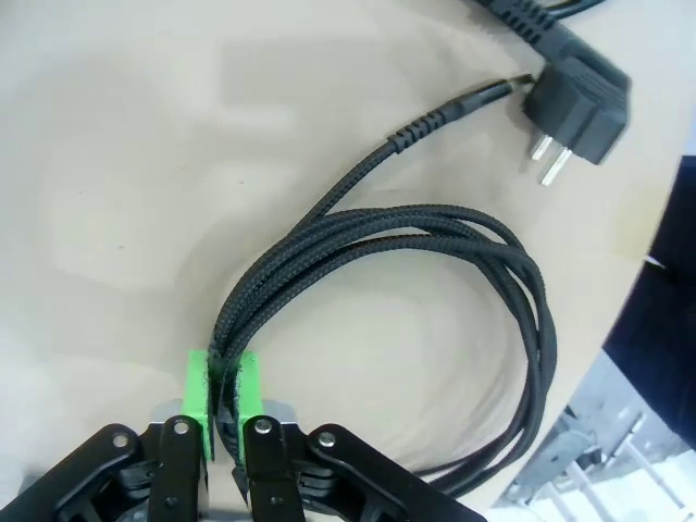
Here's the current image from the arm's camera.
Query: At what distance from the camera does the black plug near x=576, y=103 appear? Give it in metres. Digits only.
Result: 0.102
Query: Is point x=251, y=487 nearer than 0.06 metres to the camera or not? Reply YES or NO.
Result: NO.
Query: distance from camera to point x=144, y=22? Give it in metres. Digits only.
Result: 0.096
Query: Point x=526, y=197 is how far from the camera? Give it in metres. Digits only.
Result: 0.143
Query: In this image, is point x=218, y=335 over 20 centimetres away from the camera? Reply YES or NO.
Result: NO.
